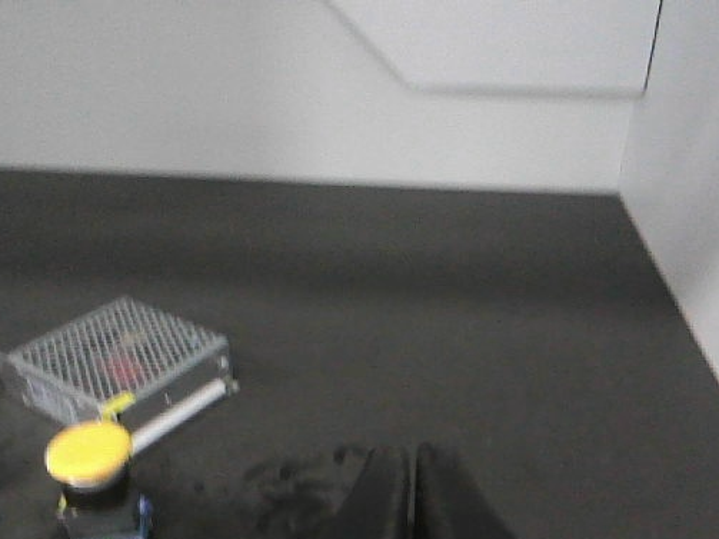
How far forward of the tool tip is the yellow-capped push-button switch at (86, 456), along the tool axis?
Around 19.7 cm to go.
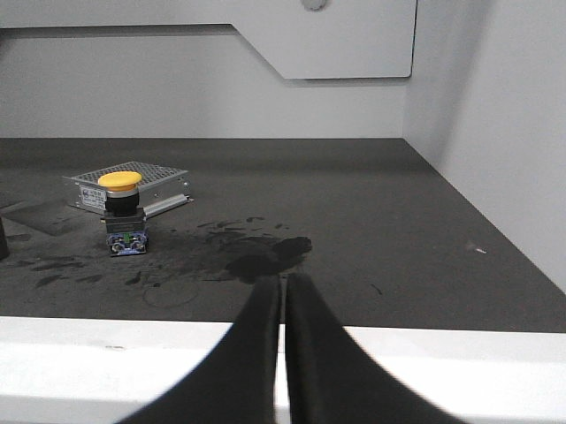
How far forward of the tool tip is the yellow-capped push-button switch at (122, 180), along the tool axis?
Around 28.5 cm to go.
